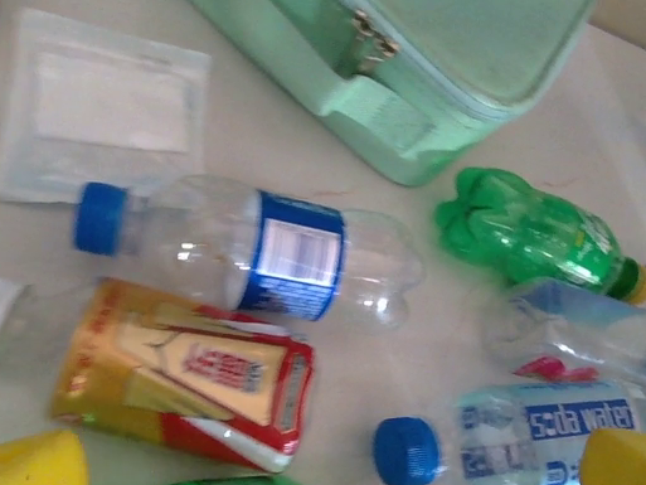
Which is farther from the gripper's fingertips, the blue label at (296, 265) or the mint-green pouch? Answer: The mint-green pouch.
Considering the blue-capped bottle at (232, 246) and the green bottle at (504, 224), which is farther from the gripper's fingertip position? Answer: The green bottle.
